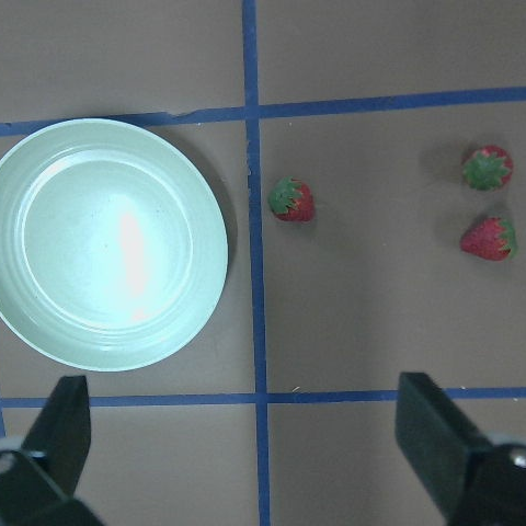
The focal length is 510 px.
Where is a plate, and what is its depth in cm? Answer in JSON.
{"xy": [100, 235], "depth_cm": 40.8}
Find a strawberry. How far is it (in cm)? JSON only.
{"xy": [289, 199], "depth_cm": 36.7}
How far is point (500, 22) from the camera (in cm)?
35.4
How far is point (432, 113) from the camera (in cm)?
37.2
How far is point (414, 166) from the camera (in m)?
0.382
